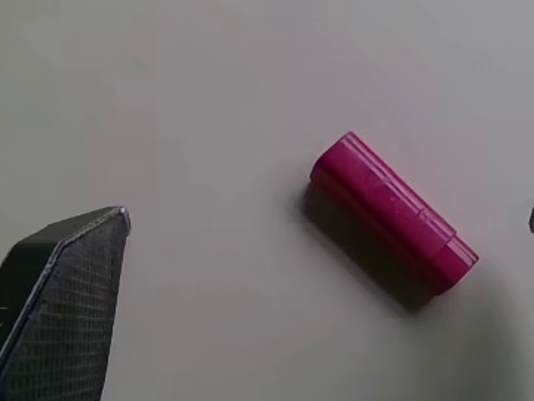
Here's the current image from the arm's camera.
I'm curious how wide the cap near (392, 216) is. Measure in centimeters.
Approximately 1.0cm.
what is distance of the cap near (392, 216) to the camera
Measure in centimeters.
It's about 10.4cm away.
how long the cap near (392, 216) is in centimeters?
3.3cm end to end.
